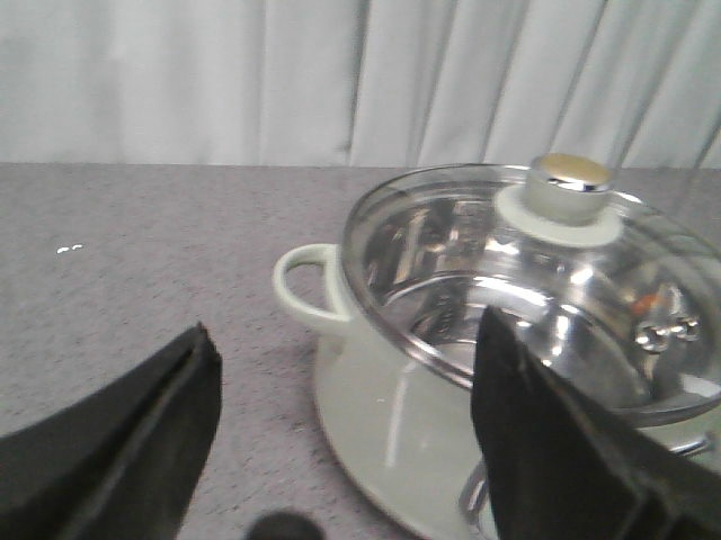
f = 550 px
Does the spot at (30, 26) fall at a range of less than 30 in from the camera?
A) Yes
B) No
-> A
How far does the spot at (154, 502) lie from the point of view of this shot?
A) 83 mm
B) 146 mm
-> A
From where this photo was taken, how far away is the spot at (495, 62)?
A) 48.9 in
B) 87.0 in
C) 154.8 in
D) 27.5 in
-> D
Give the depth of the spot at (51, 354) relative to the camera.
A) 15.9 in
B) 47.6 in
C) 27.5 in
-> A
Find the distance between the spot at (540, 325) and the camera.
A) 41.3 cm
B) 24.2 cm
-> A
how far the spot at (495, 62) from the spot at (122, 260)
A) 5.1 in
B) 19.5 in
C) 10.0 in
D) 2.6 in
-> B
